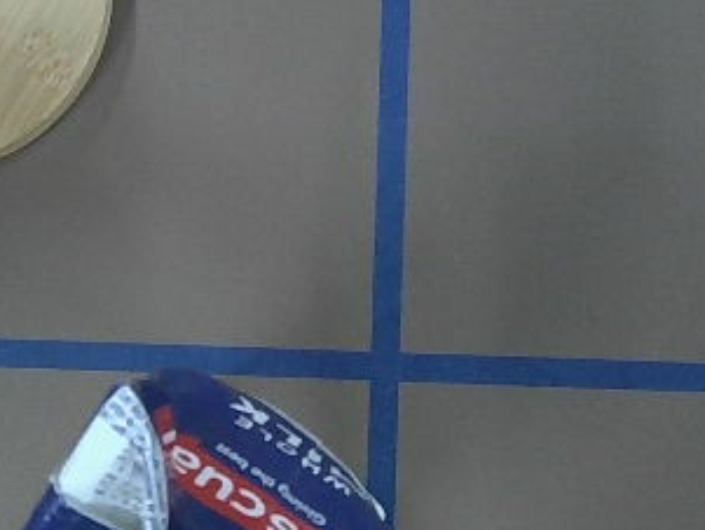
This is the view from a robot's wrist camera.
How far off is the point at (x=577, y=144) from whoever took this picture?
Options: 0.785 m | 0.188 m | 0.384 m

0.384 m

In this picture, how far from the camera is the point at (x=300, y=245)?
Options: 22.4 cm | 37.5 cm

37.5 cm

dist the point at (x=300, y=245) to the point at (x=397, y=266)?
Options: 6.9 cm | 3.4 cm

3.4 cm

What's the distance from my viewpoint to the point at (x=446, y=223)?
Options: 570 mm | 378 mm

378 mm

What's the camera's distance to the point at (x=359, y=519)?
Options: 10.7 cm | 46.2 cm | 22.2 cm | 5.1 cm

22.2 cm

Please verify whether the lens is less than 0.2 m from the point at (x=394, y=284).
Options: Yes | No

No

